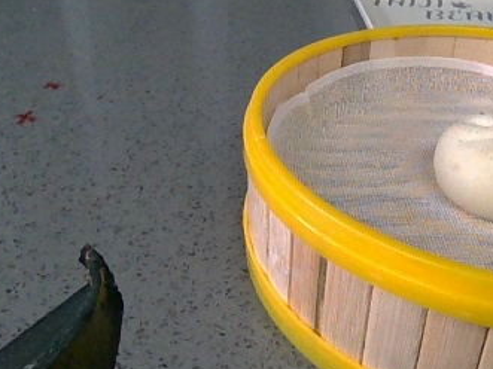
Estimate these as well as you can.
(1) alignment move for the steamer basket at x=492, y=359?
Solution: 0.044 metres to the right and 0.065 metres down
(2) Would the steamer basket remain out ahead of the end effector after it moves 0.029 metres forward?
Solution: Yes
